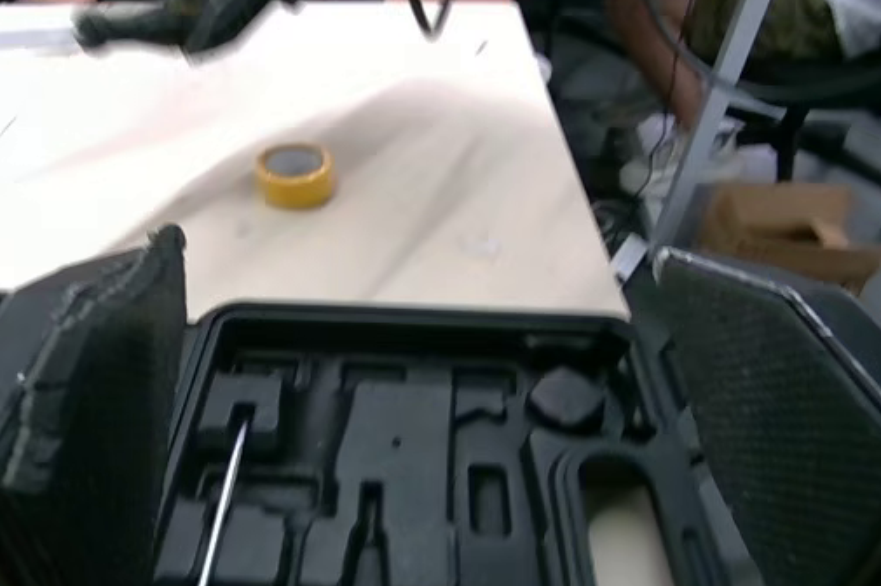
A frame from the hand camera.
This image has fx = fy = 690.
Question: What's the camera's distance to the tape located at (297,170)? [millimeters] Roughly is fine. Write numbers in words.
Answer: three hundred ninety-seven millimetres

Question: How wide is the tape located at (297,170), so I know how far to open the claw? [millimeters] Roughly is fine. Write numbers in words.
Answer: forty-five millimetres

